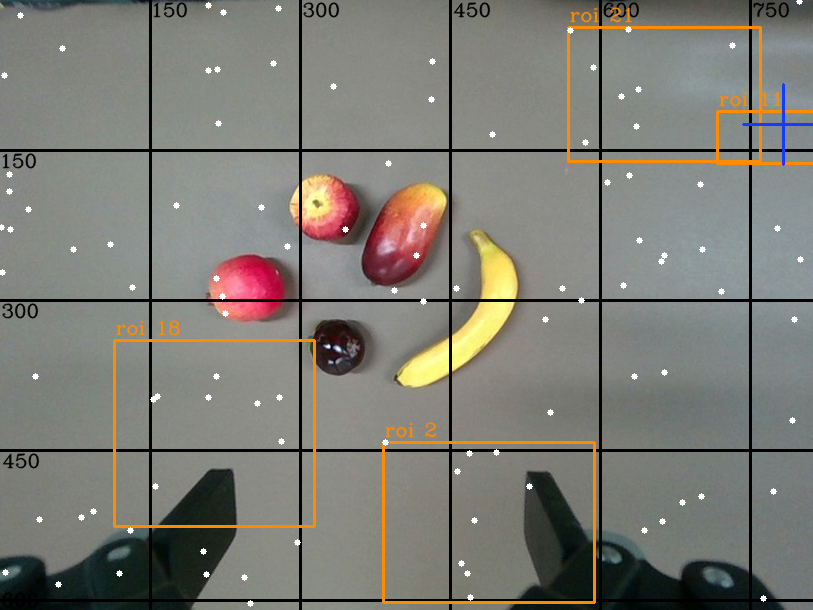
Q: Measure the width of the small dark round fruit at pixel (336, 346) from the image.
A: 5.9 centimetres
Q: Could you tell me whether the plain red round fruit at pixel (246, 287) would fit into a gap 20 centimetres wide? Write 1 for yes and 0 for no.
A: 1
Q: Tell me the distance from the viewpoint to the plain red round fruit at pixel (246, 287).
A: 52.3 centimetres
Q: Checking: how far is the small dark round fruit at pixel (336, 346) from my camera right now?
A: 52.9 centimetres
